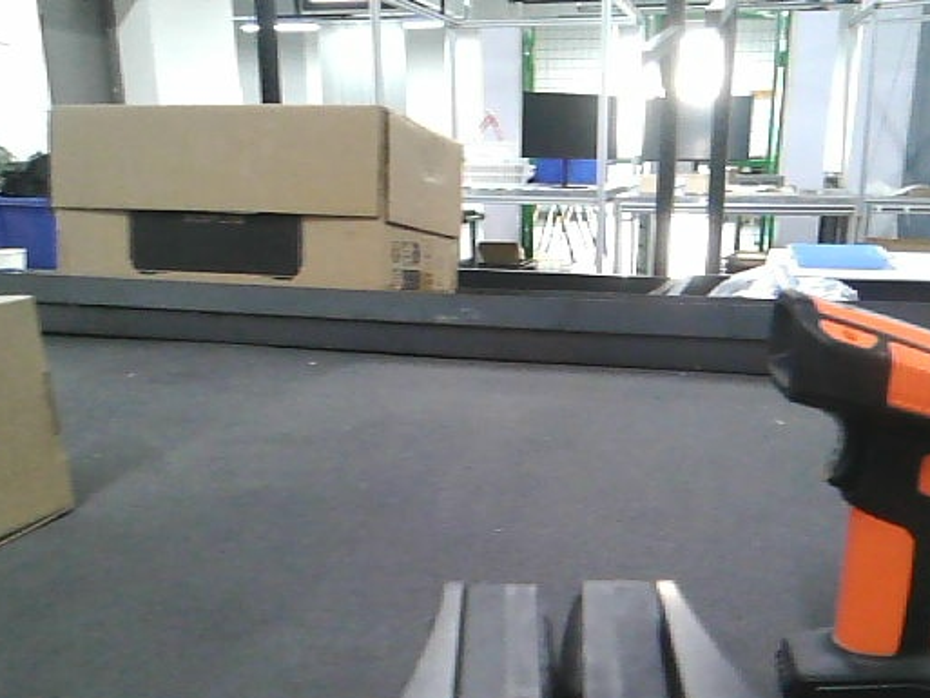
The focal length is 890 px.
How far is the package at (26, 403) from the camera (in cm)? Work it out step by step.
Physical span ≈ 15.4 cm
Edge pixels: (26, 298), (26, 528)
Span in the image = 528 - 298 = 230 px
Depth = focal length * physical span / span in the image = 890 * 15.4 / 230 = 59.6 cm
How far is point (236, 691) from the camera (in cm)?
42.5
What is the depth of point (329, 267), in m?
1.13
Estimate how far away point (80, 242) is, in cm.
120.0
